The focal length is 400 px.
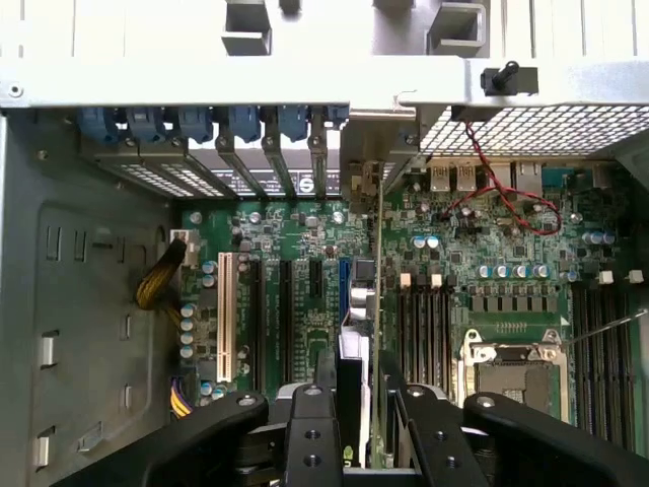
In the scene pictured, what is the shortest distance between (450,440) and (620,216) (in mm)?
279

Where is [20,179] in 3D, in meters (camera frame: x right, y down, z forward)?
(-0.110, -0.025, 0.143)

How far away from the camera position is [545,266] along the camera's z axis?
271 millimetres

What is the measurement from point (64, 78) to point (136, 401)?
0.581 ft

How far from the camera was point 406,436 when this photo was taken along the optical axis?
9.2cm

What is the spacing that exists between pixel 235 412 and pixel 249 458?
0.01m

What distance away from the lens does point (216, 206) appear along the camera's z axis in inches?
11.11

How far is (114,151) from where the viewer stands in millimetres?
174

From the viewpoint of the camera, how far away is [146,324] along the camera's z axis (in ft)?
0.80

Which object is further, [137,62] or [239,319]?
[239,319]

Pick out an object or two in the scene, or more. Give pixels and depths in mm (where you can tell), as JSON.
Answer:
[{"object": "graphics card", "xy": [379, 303]}, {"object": "green main board", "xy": [487, 254], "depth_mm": 280}]

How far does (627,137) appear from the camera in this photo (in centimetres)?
21.4

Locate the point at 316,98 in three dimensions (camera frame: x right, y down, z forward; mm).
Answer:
(-2, -50, 133)

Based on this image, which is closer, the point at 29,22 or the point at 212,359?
the point at 212,359

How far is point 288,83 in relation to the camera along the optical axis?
0.13 m

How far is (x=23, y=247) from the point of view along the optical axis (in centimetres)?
14.5

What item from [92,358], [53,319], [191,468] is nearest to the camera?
[191,468]

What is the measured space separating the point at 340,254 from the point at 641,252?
21.1cm
